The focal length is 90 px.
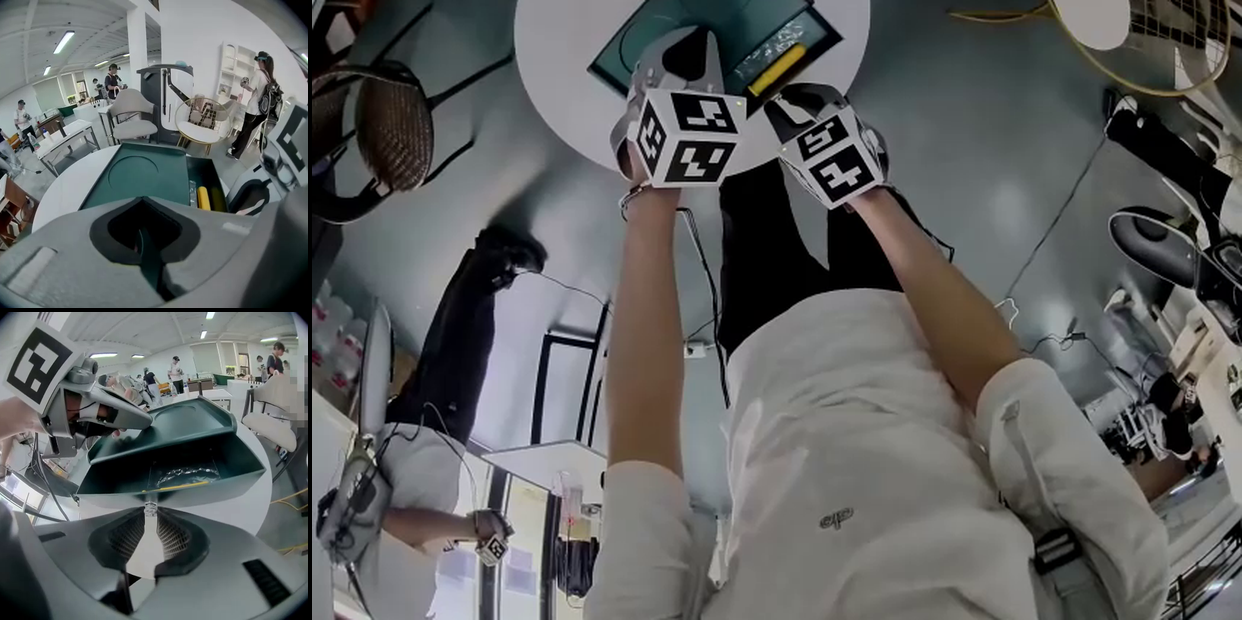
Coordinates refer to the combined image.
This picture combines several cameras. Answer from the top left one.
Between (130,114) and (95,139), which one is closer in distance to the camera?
(95,139)

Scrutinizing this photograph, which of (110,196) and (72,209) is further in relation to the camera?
(72,209)

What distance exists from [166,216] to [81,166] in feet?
0.964

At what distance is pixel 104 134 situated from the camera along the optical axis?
6.812ft

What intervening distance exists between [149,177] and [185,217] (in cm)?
8.4

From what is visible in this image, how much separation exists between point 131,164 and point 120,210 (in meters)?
0.087

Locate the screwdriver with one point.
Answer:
(203, 197)

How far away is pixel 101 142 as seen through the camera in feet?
5.994

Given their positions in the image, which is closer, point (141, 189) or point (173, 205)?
point (173, 205)

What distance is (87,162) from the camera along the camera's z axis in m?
0.253

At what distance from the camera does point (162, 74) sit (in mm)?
863

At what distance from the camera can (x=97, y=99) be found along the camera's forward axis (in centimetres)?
302.2

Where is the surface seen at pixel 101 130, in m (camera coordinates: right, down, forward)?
(-1.470, -0.677, 2.243)

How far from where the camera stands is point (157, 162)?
158 millimetres

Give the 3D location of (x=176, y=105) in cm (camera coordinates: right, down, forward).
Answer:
(28.4, -60.0, 104.8)

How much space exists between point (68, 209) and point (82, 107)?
395.5cm

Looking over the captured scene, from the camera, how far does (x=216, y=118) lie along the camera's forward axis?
0.919 m

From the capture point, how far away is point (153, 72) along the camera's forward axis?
865 mm
